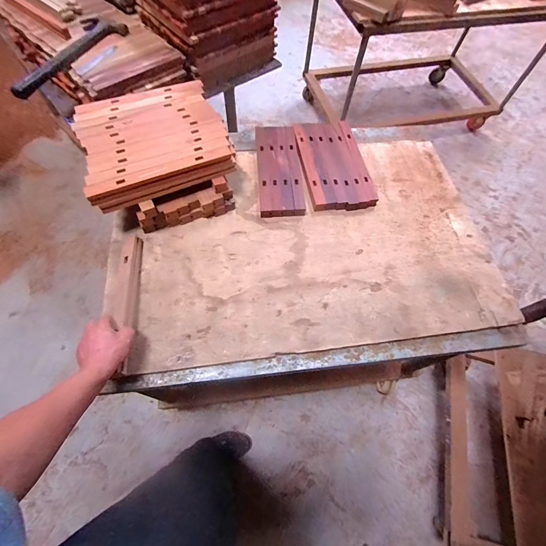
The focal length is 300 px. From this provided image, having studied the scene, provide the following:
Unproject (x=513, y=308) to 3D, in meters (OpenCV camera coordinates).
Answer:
(0.570, 0.084, 0.712)

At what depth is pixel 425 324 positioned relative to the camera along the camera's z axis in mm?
684

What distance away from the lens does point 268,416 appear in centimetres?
124.4

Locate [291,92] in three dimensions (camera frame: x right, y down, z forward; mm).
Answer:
(130, -1259, 2090)

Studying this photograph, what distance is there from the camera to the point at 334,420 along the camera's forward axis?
1.232 meters

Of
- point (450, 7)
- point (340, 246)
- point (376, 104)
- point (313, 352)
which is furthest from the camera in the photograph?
point (376, 104)

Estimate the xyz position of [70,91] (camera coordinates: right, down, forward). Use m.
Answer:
(-0.635, -0.568, 0.940)

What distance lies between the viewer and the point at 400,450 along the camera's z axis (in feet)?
3.926

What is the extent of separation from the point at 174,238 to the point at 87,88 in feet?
1.623

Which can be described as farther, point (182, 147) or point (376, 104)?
point (376, 104)

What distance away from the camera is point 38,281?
4.668ft

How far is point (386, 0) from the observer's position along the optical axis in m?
1.233

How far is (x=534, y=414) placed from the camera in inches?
42.76

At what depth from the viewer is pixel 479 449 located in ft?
3.998

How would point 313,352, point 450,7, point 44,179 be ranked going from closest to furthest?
point 313,352
point 450,7
point 44,179

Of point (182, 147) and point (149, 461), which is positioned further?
point (149, 461)

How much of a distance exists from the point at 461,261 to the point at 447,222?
0.125 m

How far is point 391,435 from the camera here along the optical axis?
1.217 meters

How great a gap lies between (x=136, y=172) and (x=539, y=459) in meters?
1.527

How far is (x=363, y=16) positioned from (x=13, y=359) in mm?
2030

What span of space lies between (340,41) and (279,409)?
102.79 inches

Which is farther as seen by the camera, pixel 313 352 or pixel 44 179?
pixel 44 179

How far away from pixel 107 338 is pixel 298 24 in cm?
272.5
